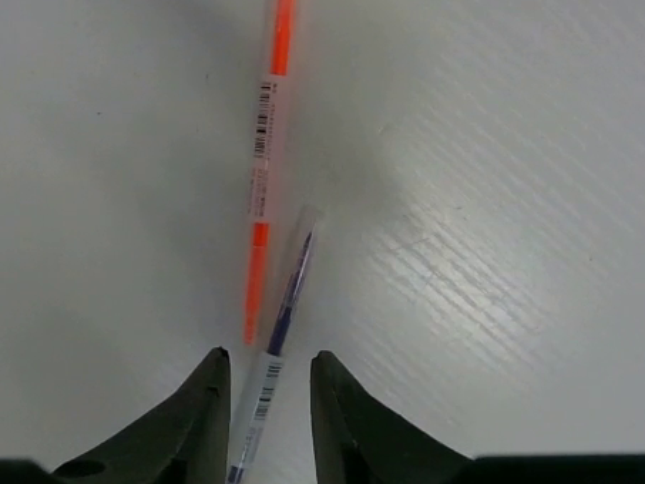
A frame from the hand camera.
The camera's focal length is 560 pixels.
Q: How far does the spot at (637, 67) lie from the point of view of this shot?
A: 18.8 cm
Q: how far between the spot at (501, 238) and the spot at (637, 67)
A: 6.7 cm
Q: Tell me how far into the scene the spot at (517, 187) sits, measured from the camera.
A: 19.4 cm
Q: How far from the camera would you say the spot at (168, 385) is?
A: 20.7 cm
Q: Does the spot at (496, 329) sit beyond the 38 cm mark from the camera?
A: no
